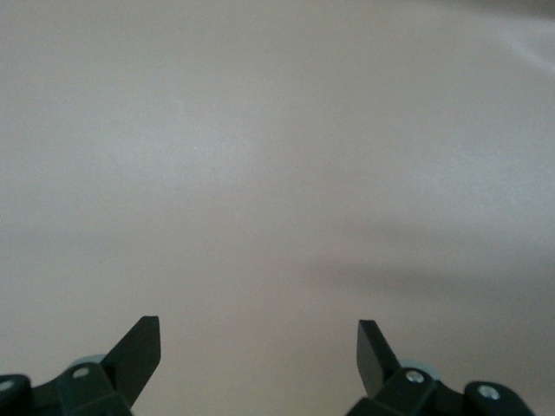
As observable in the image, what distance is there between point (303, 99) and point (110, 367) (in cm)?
53.4

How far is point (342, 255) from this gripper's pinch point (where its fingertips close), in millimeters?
443

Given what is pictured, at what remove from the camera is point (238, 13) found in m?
0.57

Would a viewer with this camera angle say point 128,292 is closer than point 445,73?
No

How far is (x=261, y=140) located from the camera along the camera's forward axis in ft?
1.91

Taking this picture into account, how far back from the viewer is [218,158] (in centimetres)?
58.7

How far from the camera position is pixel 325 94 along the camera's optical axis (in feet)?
1.89

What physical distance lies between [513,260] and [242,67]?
0.58 m

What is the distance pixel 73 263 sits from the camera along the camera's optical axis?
1.991ft

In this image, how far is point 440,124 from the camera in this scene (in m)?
0.57

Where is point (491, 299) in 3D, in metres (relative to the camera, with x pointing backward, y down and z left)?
(-0.587, 0.155, -0.372)

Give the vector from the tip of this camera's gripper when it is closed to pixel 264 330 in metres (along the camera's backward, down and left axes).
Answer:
(-0.439, 0.152, 0.019)

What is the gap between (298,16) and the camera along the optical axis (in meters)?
0.57

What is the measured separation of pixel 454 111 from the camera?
1.870 feet

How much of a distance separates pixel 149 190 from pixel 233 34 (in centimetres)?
30.7

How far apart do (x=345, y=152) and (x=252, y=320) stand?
1.110ft

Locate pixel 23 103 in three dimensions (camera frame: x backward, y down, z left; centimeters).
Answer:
(-59.2, -19.2, 45.5)

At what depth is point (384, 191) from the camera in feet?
1.91

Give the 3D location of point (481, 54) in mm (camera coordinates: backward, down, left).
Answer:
(-562, -266, -340)

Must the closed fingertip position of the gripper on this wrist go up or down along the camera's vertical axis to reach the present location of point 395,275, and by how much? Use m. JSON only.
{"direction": "down", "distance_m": 0.049}

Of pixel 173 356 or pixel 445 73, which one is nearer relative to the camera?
pixel 445 73

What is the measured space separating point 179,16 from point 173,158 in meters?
0.24

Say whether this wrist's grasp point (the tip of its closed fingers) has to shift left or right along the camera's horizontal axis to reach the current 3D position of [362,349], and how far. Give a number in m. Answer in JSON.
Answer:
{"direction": "right", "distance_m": 0.046}

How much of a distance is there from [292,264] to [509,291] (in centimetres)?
38.4

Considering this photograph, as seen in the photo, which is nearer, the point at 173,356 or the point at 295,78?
the point at 295,78
